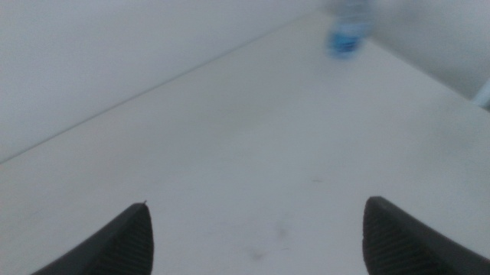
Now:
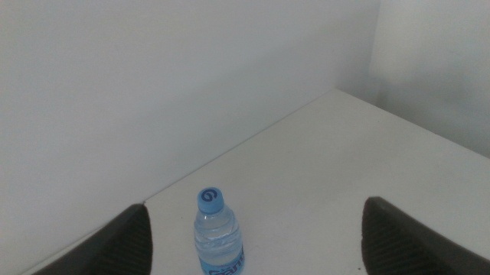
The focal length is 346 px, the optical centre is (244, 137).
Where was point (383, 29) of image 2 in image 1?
out of view
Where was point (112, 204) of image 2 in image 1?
[73, 108]
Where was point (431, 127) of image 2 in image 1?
[400, 54]
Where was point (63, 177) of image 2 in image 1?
[17, 73]
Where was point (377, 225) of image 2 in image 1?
on the gripper
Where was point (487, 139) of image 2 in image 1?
[451, 68]
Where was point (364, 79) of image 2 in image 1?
out of view
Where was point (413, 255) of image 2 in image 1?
on the gripper
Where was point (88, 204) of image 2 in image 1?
[47, 105]
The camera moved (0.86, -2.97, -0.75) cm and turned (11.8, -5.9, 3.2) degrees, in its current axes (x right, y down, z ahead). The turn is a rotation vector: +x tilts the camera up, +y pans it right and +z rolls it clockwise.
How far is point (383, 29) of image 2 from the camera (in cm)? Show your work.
Match in image 1: out of view, so can't triangulate
Depth by eye ~ 85.9 cm
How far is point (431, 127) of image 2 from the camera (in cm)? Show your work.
Match in image 1: (400, 54)
Lens distortion: small
Without the rotation = (400, 54) rotated by (-11.8, 5.9, -3.2) degrees = (436, 115)
Parallax in y = 115 - 127 = -12 px
Pixels from centre = 115 - 137 = -22 px
Depth = (focal length * move down - pixels from centre * move ahead) / parallax = (346 * (-2.97) - (-22) * (-0.75)) / (-12) = (-1027.62 - 16.5) / (-12) = -1044.12 / (-12) = 87.0 cm
